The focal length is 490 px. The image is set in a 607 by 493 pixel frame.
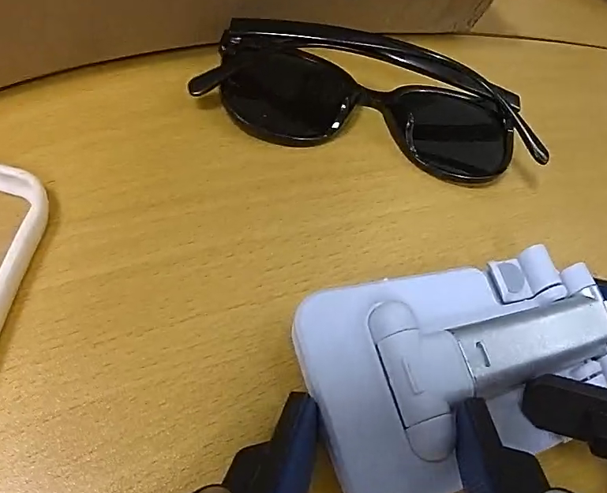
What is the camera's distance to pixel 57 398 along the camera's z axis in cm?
11.5

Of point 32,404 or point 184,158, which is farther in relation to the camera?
point 184,158

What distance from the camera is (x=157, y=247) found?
0.146 meters

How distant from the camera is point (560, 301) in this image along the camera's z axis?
0.132 metres

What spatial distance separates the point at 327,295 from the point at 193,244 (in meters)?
0.050

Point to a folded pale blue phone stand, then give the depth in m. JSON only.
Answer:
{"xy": [447, 364], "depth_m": 0.112}

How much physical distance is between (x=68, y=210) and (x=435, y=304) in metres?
0.118

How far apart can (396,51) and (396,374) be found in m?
0.128

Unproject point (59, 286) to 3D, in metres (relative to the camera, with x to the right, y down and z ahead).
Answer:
(-0.073, 0.011, 0.132)

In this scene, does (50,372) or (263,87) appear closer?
(50,372)

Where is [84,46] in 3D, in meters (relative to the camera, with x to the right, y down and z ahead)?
(-0.090, -0.079, 0.168)

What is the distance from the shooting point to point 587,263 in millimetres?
183

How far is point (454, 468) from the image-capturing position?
104 mm

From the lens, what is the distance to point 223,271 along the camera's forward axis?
14.6 centimetres

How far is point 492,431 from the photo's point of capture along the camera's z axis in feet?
0.294

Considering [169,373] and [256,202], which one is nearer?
[169,373]

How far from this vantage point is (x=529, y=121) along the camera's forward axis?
0.232 metres

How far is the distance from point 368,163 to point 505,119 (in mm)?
71
